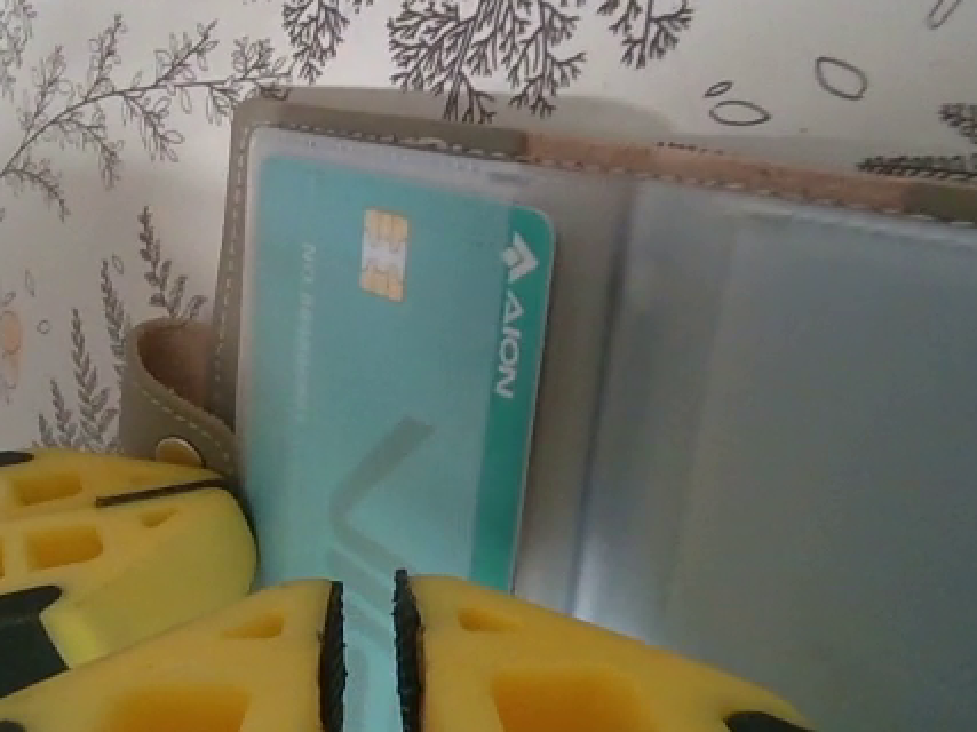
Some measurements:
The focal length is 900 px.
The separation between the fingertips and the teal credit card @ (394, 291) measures 0.041 m.
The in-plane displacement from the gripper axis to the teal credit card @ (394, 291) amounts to 0.004 m right and 0.021 m up.
